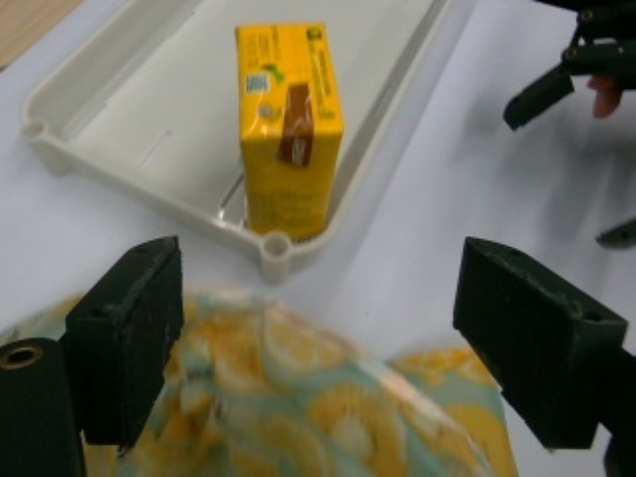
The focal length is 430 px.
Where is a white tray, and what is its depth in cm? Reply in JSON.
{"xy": [132, 114], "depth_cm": 31.3}
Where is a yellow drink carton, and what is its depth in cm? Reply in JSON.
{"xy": [289, 102], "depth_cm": 18.7}
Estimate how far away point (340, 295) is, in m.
0.251
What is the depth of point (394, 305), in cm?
24.9
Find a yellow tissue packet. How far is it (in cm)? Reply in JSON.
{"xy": [283, 402], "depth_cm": 16.0}
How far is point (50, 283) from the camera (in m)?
0.251
